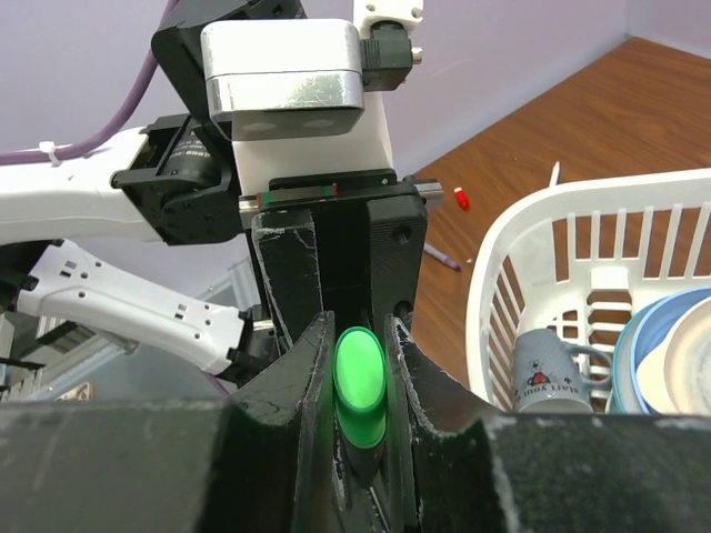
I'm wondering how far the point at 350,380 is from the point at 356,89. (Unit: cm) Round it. around 8 cm
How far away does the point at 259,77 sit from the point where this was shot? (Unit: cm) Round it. around 11 cm
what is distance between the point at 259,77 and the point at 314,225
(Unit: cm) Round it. around 6 cm
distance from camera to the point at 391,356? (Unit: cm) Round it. around 11 cm
